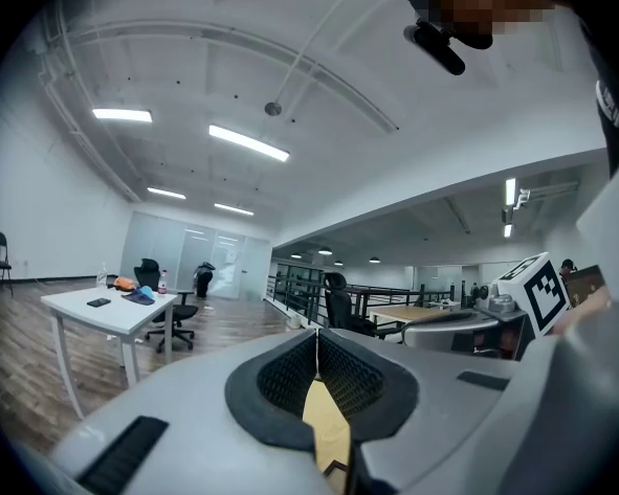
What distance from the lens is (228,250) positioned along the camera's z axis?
18.133 ft

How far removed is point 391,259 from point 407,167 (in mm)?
4107

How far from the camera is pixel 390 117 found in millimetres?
1816

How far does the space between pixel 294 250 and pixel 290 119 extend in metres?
4.07

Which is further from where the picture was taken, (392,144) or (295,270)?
(295,270)

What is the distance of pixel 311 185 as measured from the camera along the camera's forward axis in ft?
13.95

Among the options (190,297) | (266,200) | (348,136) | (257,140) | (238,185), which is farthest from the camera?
(266,200)

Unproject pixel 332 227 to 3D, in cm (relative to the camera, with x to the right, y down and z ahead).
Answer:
(46.2, -40.3, 314.0)

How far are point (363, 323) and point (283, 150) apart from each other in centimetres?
252.3

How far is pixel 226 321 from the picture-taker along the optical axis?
286.1 cm

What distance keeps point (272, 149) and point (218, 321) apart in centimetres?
325.3

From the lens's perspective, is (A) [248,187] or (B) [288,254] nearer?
(A) [248,187]

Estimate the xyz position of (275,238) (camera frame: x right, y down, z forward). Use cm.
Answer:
(-134.5, -38.1, 626.9)

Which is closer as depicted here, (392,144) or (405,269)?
(392,144)

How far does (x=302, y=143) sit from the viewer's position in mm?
2940

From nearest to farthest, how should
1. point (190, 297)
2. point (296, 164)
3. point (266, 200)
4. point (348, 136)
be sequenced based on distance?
1. point (348, 136)
2. point (296, 164)
3. point (190, 297)
4. point (266, 200)

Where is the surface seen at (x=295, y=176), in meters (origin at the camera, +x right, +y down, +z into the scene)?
(-0.377, -1.937, 4.088)

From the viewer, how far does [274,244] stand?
6.08 meters

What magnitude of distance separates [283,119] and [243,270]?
4.96m

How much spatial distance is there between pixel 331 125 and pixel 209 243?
17.324 ft

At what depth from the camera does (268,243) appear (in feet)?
20.74

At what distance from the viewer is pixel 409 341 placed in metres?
0.15

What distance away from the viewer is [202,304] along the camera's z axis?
374.3 cm
